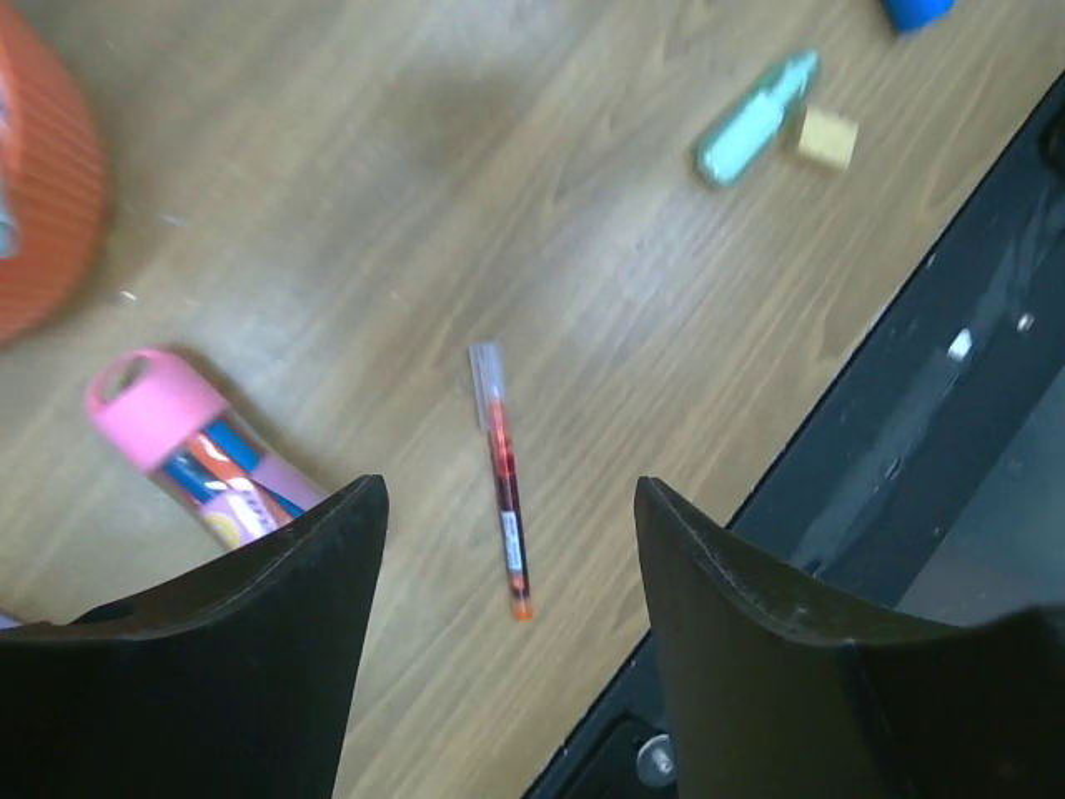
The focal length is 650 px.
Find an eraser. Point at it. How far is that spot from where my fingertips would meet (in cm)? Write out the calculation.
Where the fingertips would meet: at (508, 489), depth ≈ 14.9 cm
Eraser: at (826, 133), depth ≈ 33.6 cm
Forward = object depth − fingertip depth = 33.6 − 14.9 = 18.7 cm
Right of the fingertips ≈ 15.7 cm
Down from the fingertips ≈ -16.1 cm
Straight-line distance = √(forward² + right² + down²) = √(18.7² + 15.7² + (-16.1)²) = 29.2 cm
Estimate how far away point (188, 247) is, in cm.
27.9
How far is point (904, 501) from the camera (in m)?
0.390
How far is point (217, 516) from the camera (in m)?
0.259
